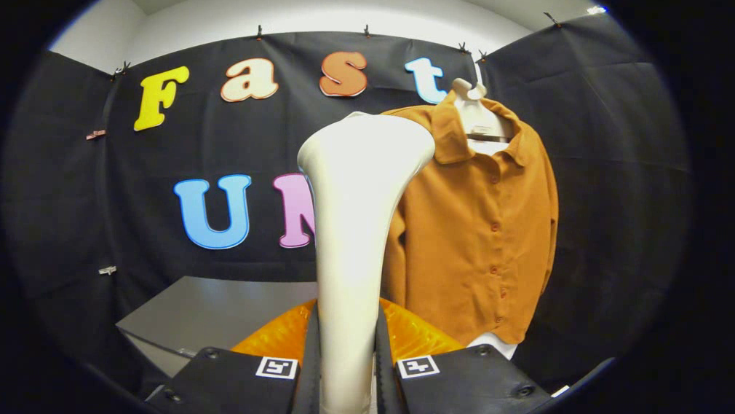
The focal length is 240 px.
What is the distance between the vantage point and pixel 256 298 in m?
0.435

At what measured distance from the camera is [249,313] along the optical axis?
0.387 metres

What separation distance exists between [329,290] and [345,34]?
1222mm

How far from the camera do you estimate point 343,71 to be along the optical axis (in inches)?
33.40

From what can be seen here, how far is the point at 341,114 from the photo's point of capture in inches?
34.28

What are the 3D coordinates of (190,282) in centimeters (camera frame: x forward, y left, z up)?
(45.5, 44.5, -22.9)

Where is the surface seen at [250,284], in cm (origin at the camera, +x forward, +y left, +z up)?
(48.2, 26.8, -21.2)

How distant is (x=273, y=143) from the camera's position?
82.0 cm

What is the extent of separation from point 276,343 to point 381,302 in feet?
0.221

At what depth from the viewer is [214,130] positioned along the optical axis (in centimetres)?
75.0

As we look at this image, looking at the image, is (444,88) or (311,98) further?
(444,88)

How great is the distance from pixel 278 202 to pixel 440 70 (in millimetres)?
1026

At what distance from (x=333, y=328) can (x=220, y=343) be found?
364 mm

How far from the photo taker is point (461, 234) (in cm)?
39.6

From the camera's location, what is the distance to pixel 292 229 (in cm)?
85.8

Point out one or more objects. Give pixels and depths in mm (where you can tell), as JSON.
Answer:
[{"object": "garment steamer", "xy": [354, 232], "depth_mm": 118}, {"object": "black cloth wall", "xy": [169, 166], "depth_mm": 706}, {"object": "pale hanger", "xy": [478, 111]}]

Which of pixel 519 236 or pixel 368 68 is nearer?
pixel 519 236

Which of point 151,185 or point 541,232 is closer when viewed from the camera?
point 541,232
